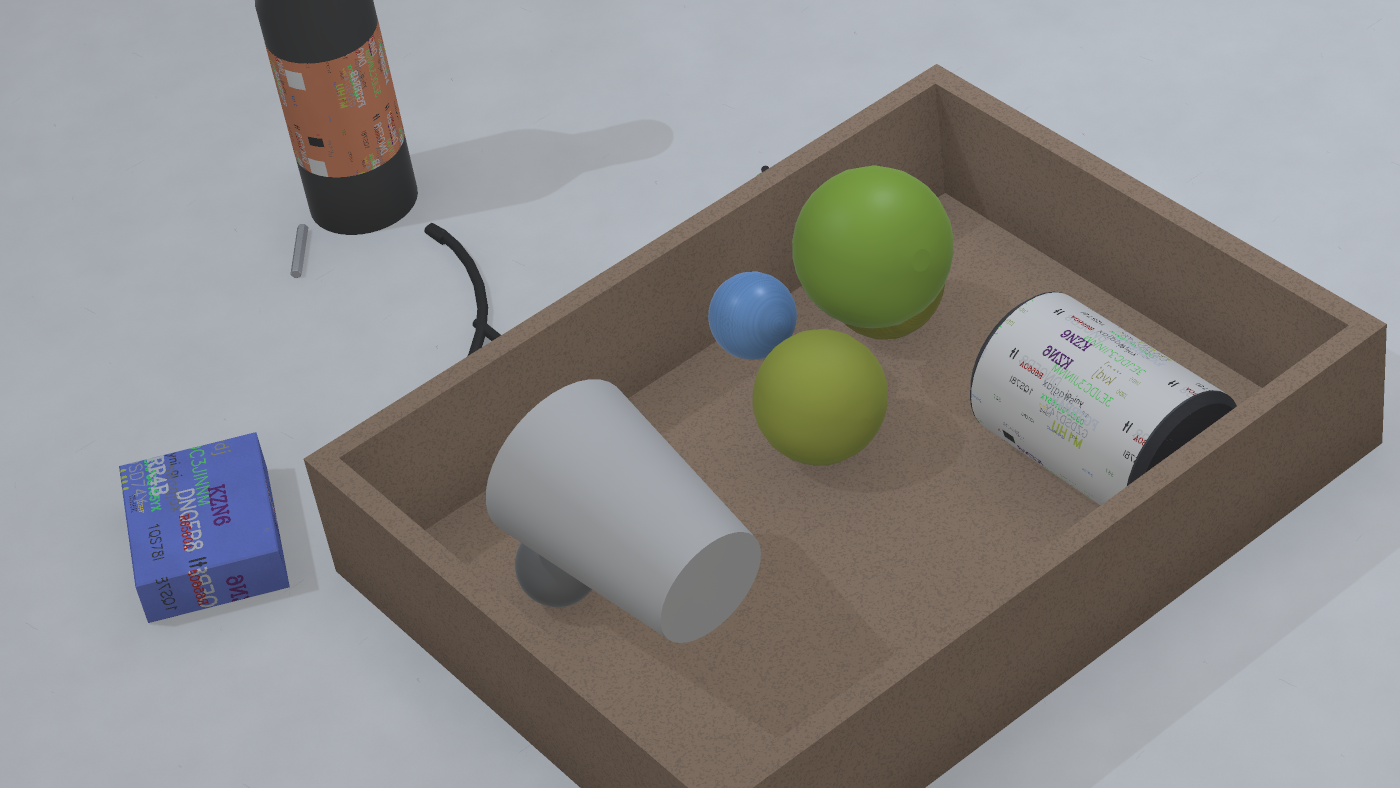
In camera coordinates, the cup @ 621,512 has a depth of 132 centimeters.
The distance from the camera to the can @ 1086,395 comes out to 139 centimeters.
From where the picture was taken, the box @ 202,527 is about 146 centimeters away.
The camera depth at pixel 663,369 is 154 centimeters.
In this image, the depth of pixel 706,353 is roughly 155 centimeters.
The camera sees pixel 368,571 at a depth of 143 centimeters.
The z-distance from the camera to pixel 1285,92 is 165 centimeters.
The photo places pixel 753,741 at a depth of 135 centimeters.
